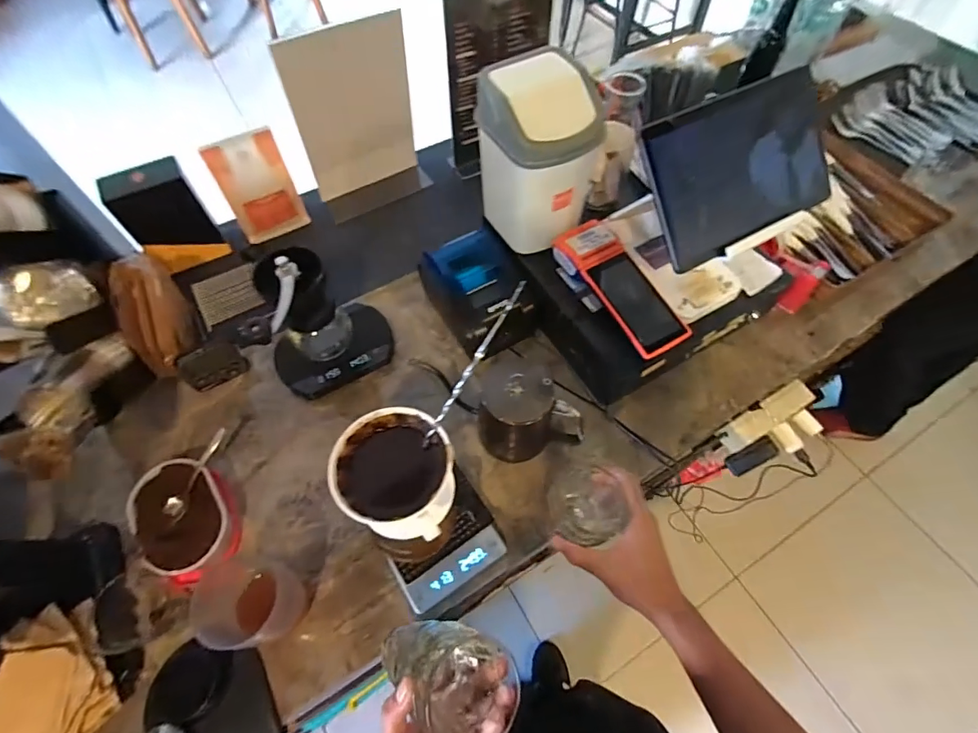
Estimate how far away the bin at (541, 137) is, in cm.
64.5
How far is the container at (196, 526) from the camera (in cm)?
59.7
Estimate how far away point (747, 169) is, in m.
0.51
